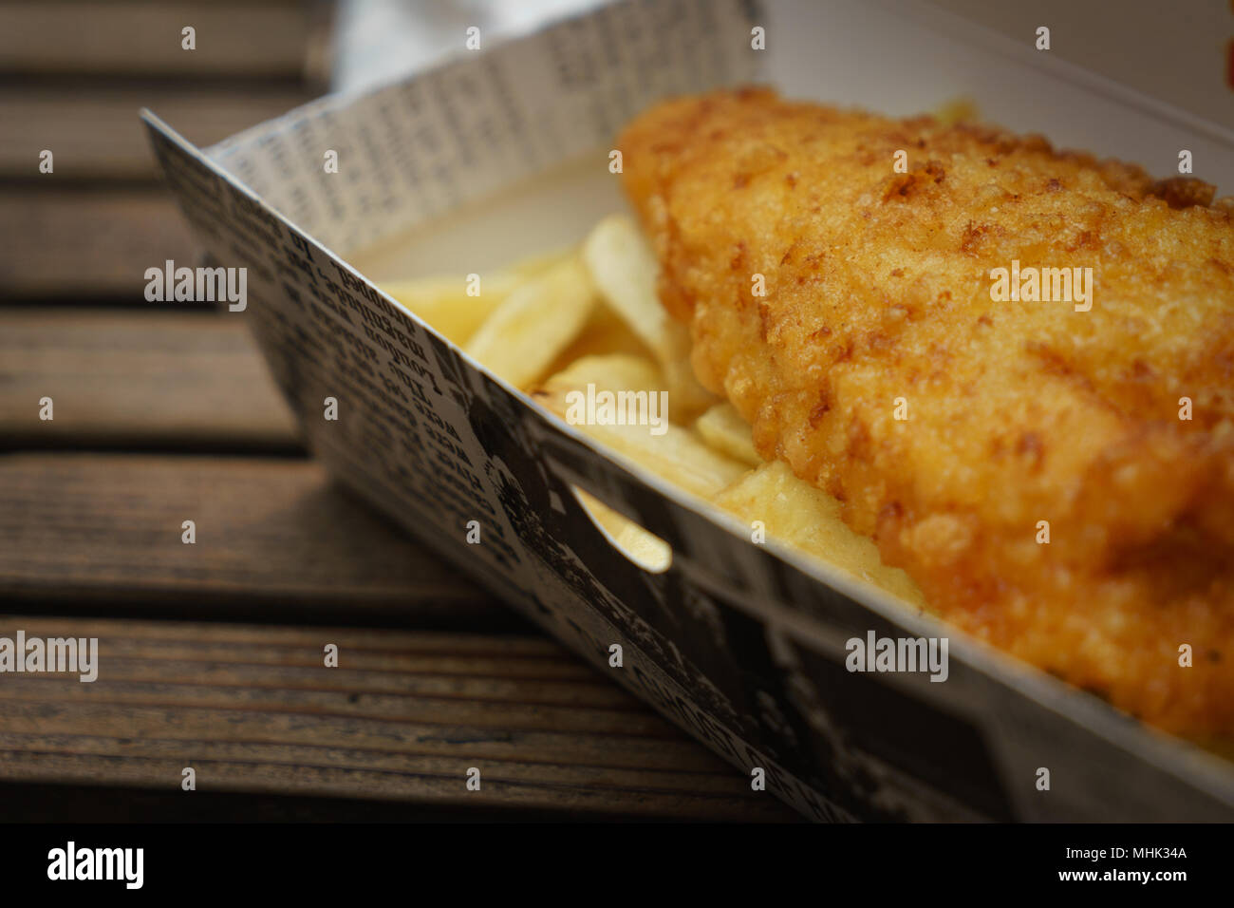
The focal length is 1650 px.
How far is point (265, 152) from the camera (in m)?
0.398
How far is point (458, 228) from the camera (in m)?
0.461
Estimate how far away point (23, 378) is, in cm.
47.1
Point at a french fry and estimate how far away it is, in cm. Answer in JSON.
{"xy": [811, 525], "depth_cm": 31.4}
